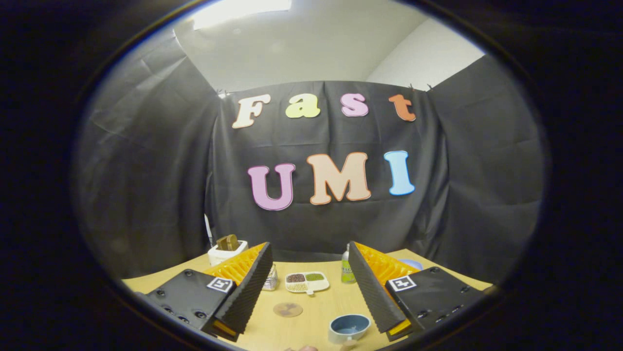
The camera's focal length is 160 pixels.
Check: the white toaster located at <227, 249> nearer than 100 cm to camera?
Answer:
Yes.
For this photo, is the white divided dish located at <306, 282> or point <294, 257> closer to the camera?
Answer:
The white divided dish located at <306, 282>.
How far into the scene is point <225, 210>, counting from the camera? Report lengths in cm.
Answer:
~86.8 cm.
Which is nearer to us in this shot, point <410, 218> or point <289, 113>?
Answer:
Point <410, 218>.
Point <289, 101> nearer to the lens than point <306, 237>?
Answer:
No.
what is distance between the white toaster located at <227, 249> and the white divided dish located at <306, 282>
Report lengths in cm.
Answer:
~33.1 cm.
